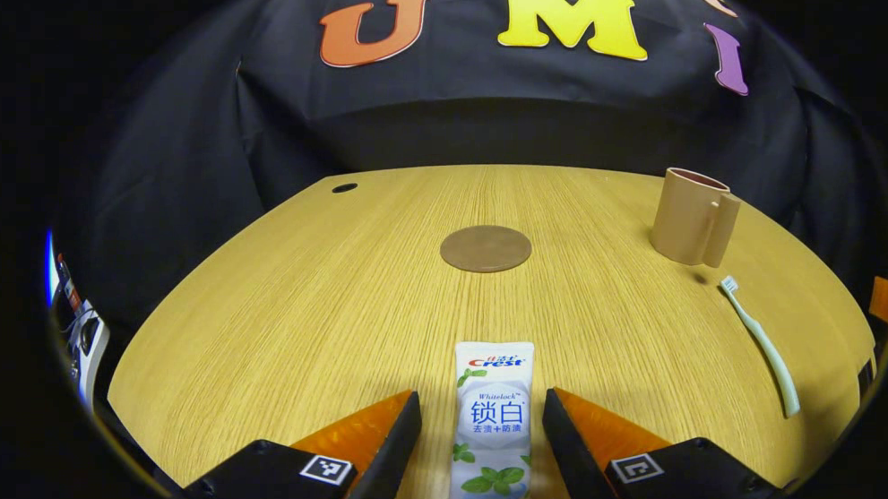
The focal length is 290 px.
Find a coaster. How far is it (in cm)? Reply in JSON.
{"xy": [487, 248], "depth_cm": 26.1}
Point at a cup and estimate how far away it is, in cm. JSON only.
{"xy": [692, 227], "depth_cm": 20.8}
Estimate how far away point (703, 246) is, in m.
0.211
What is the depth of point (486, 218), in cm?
32.3
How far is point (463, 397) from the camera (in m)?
0.133
